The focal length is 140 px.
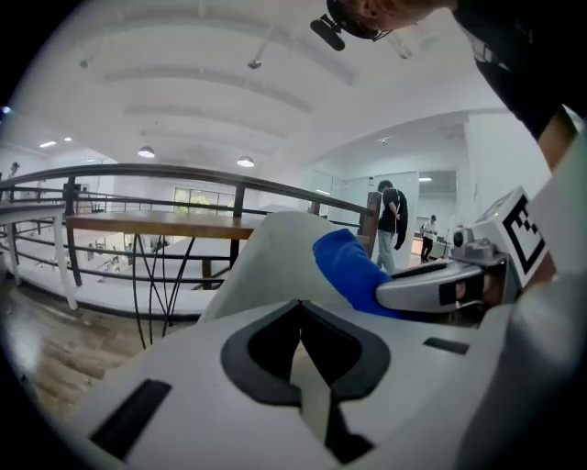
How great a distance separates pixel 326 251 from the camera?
0.515ft

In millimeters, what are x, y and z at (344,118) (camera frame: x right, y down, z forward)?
(909, -2093, 2019)

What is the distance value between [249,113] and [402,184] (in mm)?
4409

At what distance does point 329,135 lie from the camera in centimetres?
237.4

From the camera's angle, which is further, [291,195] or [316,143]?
[316,143]

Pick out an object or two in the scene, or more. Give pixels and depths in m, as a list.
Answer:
- cloth (353,272): 0.130 m

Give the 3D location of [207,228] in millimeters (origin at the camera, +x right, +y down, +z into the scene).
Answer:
(-183, -12, 265)

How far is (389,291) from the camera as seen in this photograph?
10.9cm

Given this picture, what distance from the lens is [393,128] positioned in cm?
130.9

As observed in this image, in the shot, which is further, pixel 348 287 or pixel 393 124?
pixel 393 124

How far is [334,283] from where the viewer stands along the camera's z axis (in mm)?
139

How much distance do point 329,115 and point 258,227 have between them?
10.903 ft

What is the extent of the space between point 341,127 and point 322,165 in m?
1.845

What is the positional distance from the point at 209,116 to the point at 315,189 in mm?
3879

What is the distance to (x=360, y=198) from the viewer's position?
3.854 metres

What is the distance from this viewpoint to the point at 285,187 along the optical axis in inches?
41.15

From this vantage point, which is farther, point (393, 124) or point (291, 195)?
point (393, 124)

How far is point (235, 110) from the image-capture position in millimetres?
2817
